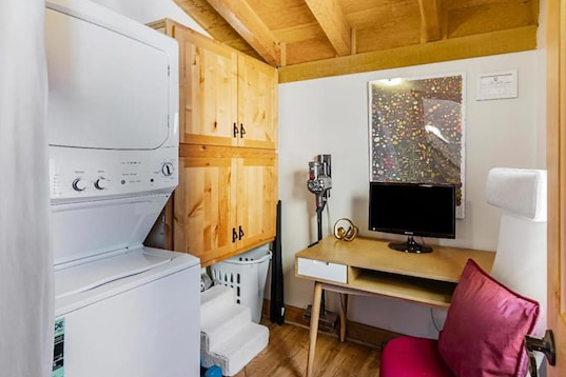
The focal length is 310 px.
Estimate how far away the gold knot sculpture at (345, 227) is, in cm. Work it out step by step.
Endpoints: (333, 229), (358, 229)
Real span ≈ 17.4 cm
Span in the image = 358 − 333 = 25 px
Depth = focal length × real span ÷ span in the image = 310 × 17.4 ÷ 25 = 215.8 cm
